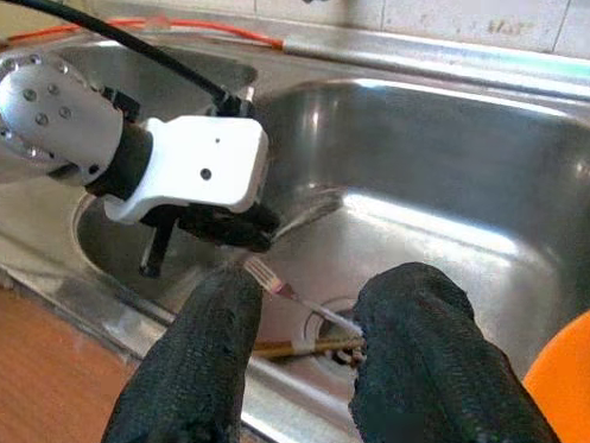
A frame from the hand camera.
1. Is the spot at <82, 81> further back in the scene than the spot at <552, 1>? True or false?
false
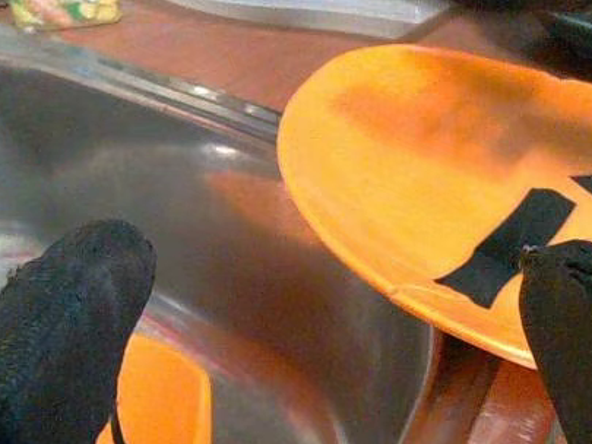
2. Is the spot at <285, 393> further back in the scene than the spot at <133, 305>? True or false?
true
